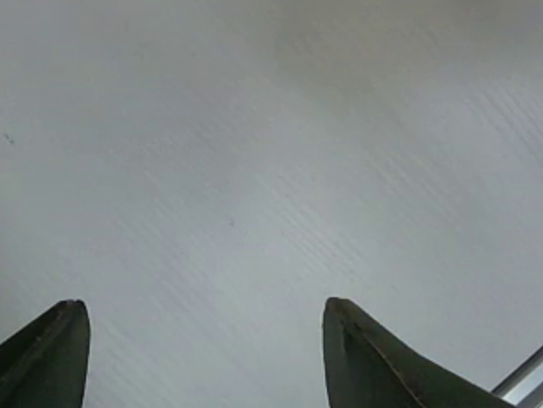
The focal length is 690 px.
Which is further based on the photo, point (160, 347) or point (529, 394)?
point (529, 394)

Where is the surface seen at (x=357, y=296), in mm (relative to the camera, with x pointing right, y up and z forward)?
(44, -48, 364)

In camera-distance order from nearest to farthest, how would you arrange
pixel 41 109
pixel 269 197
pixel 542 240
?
pixel 41 109 → pixel 269 197 → pixel 542 240

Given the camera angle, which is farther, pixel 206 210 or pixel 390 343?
pixel 206 210

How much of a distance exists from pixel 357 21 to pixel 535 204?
132 millimetres

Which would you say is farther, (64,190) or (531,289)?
(531,289)

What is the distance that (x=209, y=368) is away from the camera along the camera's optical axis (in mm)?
360

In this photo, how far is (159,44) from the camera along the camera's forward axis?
1.083 ft

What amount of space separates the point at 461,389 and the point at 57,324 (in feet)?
0.229

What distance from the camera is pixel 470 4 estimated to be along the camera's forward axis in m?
0.347

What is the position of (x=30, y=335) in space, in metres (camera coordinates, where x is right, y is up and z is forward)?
(-0.042, -0.023, 0.117)

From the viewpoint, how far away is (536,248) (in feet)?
1.222

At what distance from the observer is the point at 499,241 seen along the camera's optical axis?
0.369 meters

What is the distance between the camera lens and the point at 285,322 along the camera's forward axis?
1.185 ft

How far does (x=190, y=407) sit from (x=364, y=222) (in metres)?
0.134

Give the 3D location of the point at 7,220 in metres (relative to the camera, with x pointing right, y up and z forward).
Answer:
(-0.133, -0.008, 0.334)

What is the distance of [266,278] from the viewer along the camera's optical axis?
356 mm

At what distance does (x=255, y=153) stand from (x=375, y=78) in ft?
0.227

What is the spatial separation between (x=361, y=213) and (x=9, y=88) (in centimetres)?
18.6

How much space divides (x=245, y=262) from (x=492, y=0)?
176mm

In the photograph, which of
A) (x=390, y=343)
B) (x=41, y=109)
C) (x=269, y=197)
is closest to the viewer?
(x=390, y=343)

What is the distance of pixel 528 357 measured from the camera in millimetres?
383

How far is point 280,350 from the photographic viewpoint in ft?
1.192
